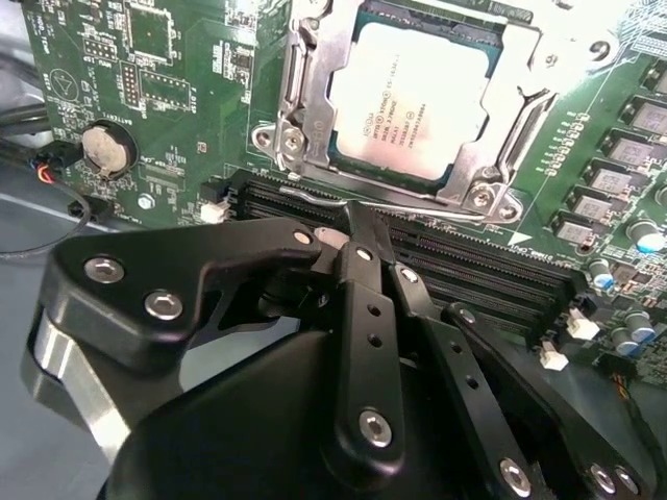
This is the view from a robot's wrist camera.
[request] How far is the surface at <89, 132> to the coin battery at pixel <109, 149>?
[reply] The direct distance between the surface at <89, 132> and the coin battery at pixel <109, 149> works out to 10 mm.
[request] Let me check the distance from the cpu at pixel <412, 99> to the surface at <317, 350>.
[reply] The Euclidean distance from the cpu at pixel <412, 99> to the surface at <317, 350> measures 85 mm.
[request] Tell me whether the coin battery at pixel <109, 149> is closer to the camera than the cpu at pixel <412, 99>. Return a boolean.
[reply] false
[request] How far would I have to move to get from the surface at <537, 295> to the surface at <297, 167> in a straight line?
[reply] Taking depth into account, the surface at <537, 295> and the surface at <297, 167> are 109 mm apart.
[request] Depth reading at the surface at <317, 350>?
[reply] In camera coordinates, the surface at <317, 350> has a depth of 86 mm.
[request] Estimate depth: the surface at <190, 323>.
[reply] The depth of the surface at <190, 323> is 72 mm.
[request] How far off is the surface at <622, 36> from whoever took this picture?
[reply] The camera sees the surface at <622, 36> at a depth of 113 mm.
